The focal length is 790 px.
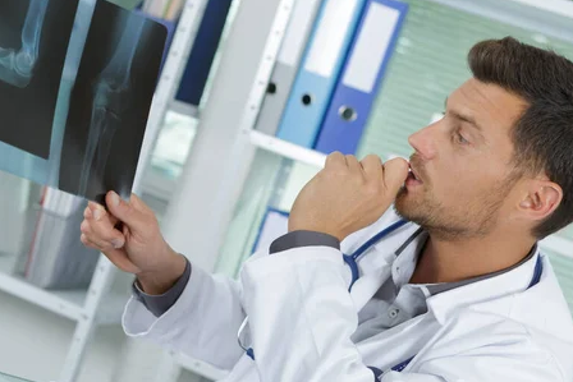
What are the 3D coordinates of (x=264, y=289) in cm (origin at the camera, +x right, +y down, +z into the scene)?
(-3, 13, 107)

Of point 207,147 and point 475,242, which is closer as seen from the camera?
point 475,242

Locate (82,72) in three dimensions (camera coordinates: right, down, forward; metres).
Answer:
(-0.28, -0.16, 1.07)

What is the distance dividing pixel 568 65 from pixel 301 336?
0.67 m

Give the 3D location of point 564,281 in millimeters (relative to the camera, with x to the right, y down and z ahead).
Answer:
(825, 269, 2349)

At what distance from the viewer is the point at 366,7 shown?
1.75m

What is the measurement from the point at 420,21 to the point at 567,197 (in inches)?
47.2

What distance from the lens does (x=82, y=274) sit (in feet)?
6.63

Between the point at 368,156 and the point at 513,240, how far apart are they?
0.32 meters

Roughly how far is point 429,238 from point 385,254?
9cm

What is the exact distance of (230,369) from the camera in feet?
4.69

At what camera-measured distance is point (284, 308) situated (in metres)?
1.06

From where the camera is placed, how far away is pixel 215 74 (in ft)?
7.22

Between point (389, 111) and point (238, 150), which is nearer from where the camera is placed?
point (238, 150)

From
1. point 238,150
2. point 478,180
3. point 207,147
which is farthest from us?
point 207,147

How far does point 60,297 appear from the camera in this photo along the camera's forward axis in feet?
6.19

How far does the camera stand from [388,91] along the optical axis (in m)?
2.42

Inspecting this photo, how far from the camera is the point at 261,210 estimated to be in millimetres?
2064

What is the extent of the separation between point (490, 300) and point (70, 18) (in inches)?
28.5

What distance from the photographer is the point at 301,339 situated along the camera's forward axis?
102 cm

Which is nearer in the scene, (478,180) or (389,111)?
(478,180)

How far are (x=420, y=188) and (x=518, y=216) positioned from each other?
0.17 m

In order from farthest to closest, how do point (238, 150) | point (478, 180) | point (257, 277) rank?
point (238, 150) > point (478, 180) > point (257, 277)
